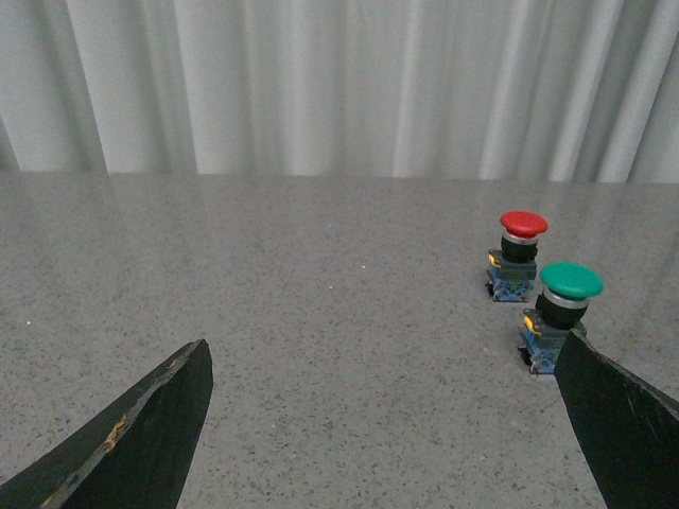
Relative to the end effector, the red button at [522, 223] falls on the right.
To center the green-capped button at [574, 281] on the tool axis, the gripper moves 6 in right and 3 in down.
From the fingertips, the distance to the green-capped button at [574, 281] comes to 9 in.
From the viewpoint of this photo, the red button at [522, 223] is 14 in away.
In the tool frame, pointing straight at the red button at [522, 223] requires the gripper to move down.
